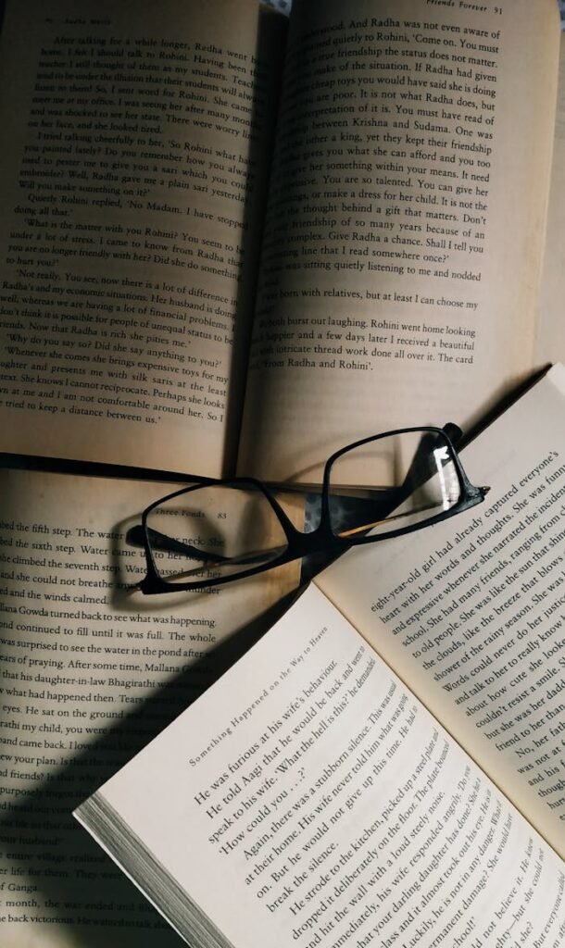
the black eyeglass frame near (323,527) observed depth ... 17 in
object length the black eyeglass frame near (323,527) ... 5 in
